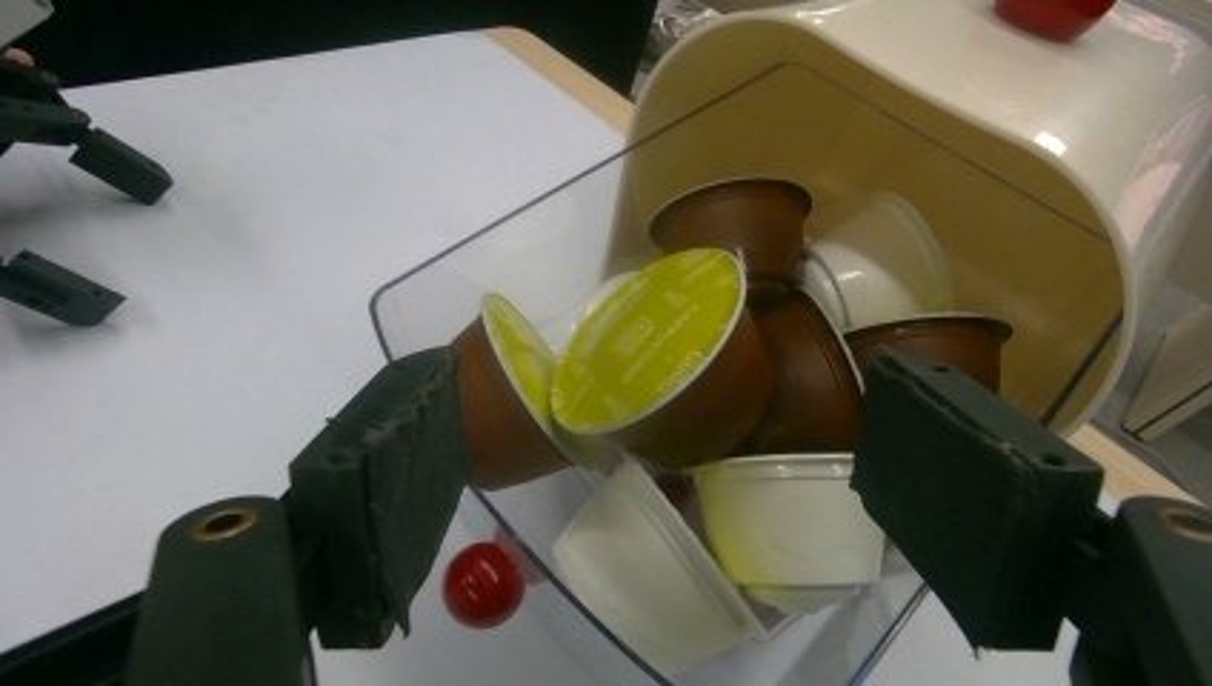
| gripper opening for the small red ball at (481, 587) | 1.6 cm. |
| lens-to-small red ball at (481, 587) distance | 12.7 cm. |
